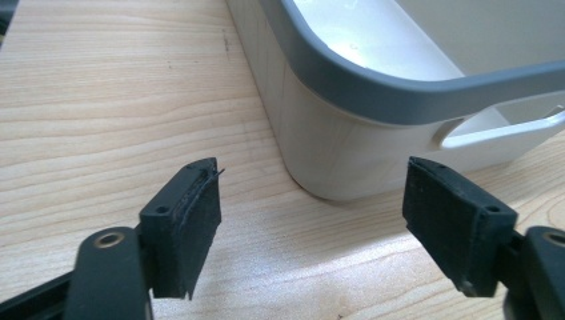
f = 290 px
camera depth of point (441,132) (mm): 101
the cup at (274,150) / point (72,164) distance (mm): not in this picture
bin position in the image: (347,74)
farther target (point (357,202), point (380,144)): point (357,202)
